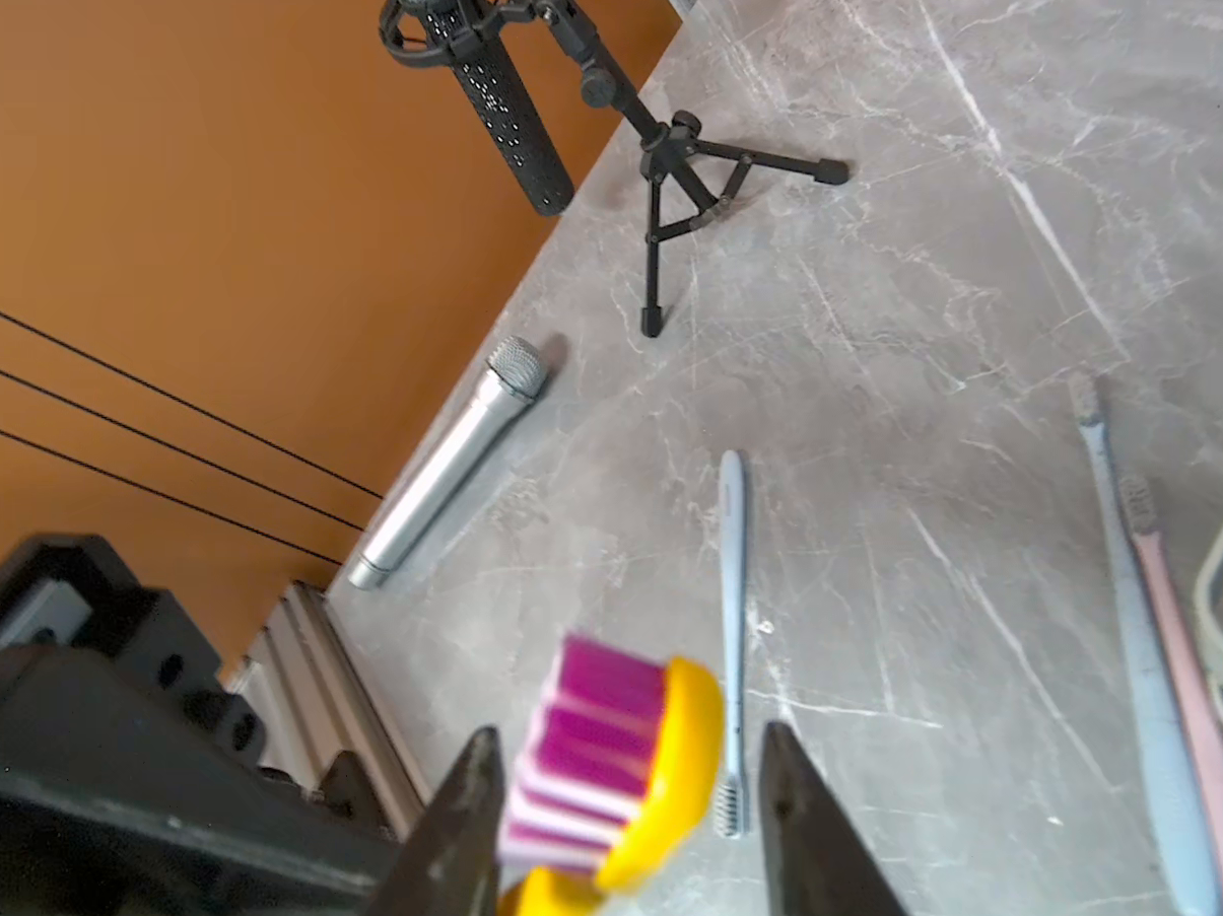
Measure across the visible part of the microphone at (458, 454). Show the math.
Actual span: about 23.5 cm
Edges: (366, 588), (532, 347)
Span in pixels = sqrt((532 - 366)^2 + (588 - 347)^2) = 293 px
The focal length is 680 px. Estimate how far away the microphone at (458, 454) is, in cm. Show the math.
Depth = focal length * actual span / span in pixels = 680 * 23.5 / 293 = 54.5 cm
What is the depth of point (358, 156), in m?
0.61
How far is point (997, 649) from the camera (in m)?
0.28
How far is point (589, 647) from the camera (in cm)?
5.7
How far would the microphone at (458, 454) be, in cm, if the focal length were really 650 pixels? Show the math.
Depth = focal length * actual span / span in pixels = 650 * 23.5 / 293 = 52.1 cm
